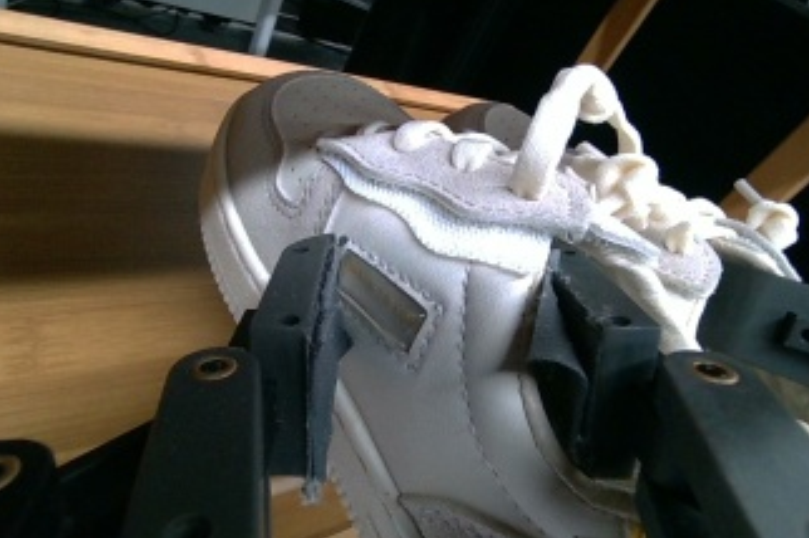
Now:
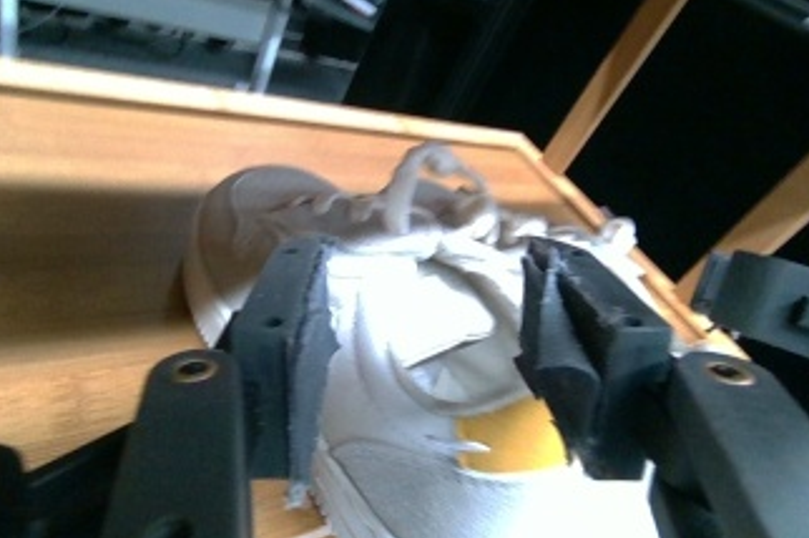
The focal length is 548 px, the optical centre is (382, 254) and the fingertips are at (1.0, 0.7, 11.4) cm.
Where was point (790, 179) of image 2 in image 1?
[789, 143]
